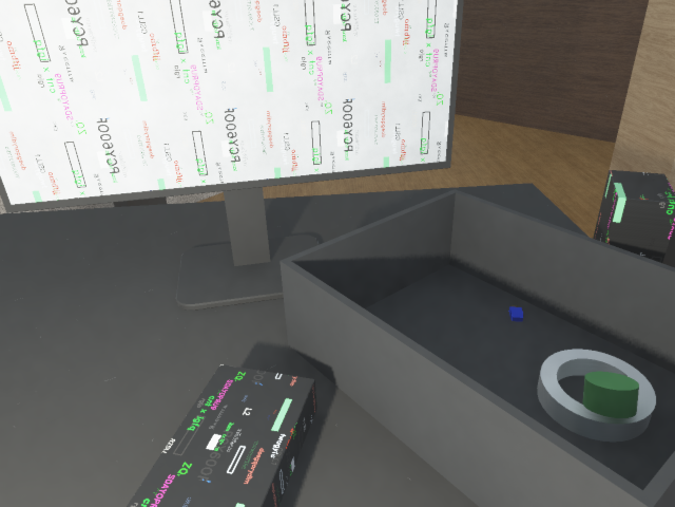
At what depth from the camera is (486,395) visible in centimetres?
40.2

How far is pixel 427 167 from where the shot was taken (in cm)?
77.3

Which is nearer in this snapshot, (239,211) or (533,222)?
(533,222)

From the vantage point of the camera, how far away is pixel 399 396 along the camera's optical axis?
0.492 metres

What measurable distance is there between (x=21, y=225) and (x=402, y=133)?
0.724 meters

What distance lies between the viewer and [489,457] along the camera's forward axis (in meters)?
0.419

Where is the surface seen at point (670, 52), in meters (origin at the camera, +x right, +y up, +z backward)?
(1.110, 0.670, -1.756)

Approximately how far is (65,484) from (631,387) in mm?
530

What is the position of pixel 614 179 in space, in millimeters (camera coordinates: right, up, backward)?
(335, 90, -637)

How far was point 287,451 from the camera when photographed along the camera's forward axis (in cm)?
46.6

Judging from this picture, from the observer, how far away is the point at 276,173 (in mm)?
732

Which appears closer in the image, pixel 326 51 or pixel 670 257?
pixel 326 51

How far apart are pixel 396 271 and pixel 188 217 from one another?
45.4 cm

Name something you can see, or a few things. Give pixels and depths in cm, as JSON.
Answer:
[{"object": "cylinder", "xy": [611, 394], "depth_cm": 48.4}, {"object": "monitor", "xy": [220, 110], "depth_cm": 67.7}]

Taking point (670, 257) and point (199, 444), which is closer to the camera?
point (199, 444)

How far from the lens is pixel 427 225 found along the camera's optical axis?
727mm

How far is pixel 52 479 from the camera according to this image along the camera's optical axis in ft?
1.609

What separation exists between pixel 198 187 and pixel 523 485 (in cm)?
53.2
